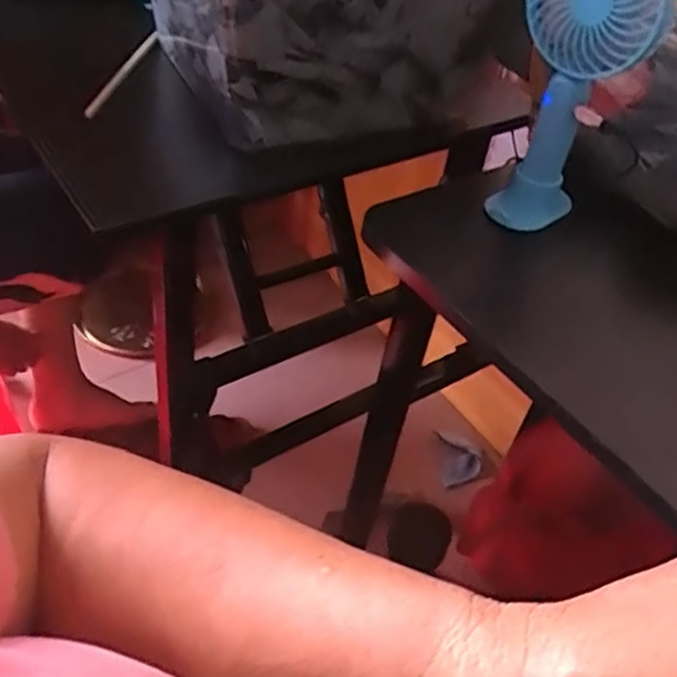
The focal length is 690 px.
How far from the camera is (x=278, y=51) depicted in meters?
0.546

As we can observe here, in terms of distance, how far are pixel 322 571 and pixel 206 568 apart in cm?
4.4

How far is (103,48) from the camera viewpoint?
35.53 inches

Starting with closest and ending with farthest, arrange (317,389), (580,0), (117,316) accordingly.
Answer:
(580,0), (317,389), (117,316)

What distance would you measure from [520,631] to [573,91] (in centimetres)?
42.6

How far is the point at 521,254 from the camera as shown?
632 millimetres

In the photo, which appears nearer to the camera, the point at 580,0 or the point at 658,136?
the point at 580,0

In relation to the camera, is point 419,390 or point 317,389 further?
point 317,389

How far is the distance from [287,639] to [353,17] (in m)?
0.485

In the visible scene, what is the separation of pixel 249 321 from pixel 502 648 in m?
0.646

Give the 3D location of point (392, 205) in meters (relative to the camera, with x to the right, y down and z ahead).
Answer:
(0.046, -0.115, 0.599)

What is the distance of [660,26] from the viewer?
448mm

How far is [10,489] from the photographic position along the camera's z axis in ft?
0.891

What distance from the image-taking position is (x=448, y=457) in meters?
1.344

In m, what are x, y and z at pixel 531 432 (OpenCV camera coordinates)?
(0.288, 0.140, 1.051)

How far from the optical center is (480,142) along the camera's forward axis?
28.57 inches

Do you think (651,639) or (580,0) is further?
(580,0)

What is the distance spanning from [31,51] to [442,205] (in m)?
0.568

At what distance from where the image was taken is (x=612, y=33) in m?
0.483

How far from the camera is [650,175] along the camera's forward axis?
58.4cm

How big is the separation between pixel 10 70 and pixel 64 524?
78.8 centimetres

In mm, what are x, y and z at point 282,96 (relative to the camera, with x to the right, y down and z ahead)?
(-48, -204, 580)

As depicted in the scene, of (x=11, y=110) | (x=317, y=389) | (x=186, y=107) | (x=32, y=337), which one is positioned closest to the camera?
(x=186, y=107)
